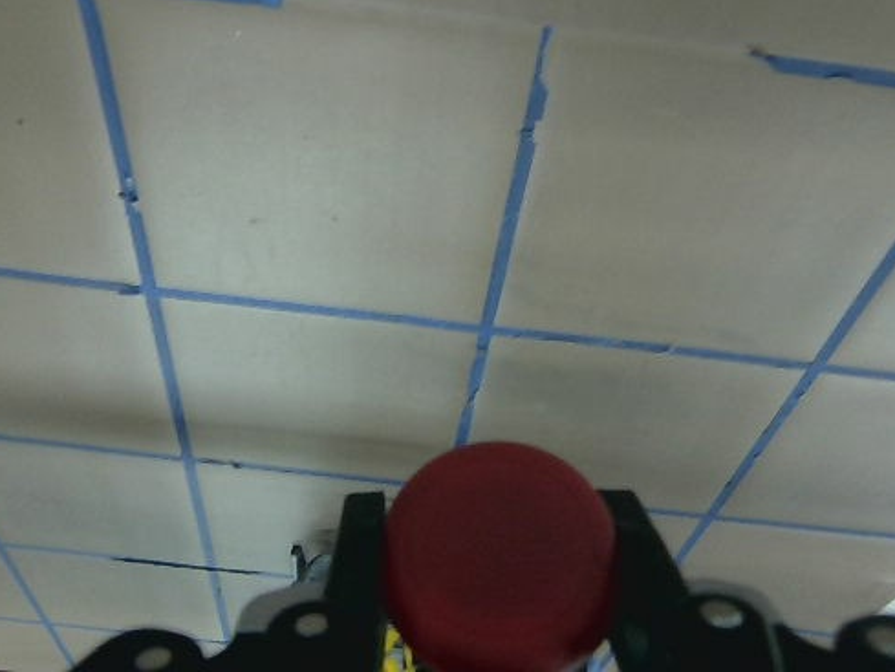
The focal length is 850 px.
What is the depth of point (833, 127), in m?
0.460
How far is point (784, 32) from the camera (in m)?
0.421
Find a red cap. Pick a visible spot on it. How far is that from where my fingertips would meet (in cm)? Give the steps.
Where the fingertips would meet: at (487, 539), depth ≈ 16.0 cm
Red cap: at (500, 539), depth ≈ 12.9 cm
Forward = object depth - fingertip depth = 12.9 - 16.0 = -3.1 cm
Right of the fingertips ≈ 0.0 cm
Down from the fingertips ≈ -1.2 cm
Straight-line distance = √(forward² + right² + down²) = √((-3.1)² + 0.0² + (-1.2)²) = 3.3 cm
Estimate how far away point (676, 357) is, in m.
0.612
